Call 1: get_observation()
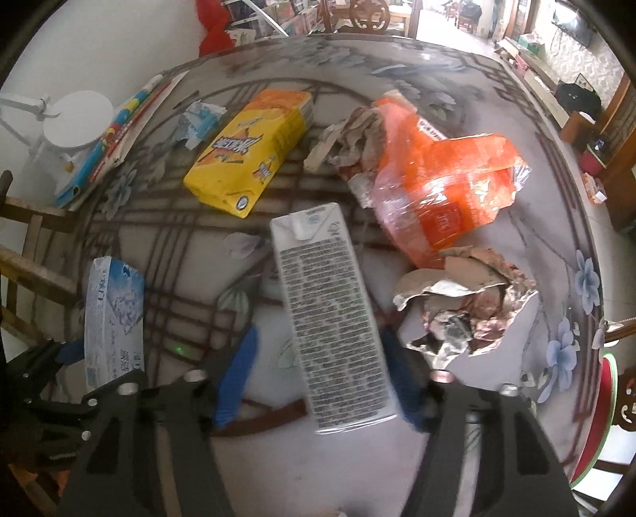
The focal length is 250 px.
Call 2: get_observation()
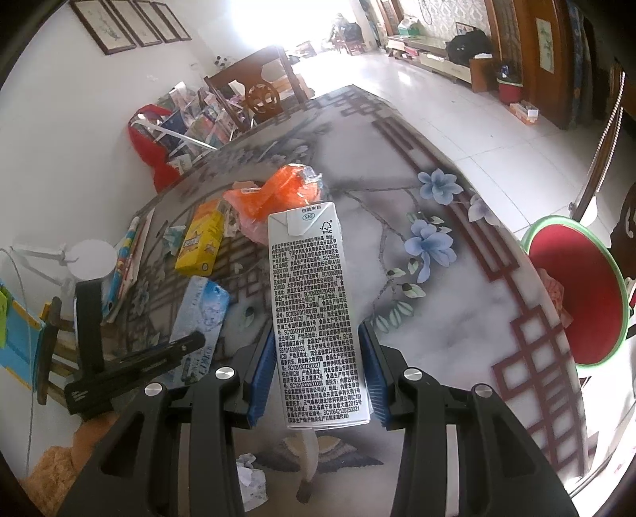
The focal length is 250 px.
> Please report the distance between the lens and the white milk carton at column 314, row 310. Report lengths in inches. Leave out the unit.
4.3
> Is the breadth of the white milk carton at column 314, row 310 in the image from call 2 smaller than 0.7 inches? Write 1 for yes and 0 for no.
0
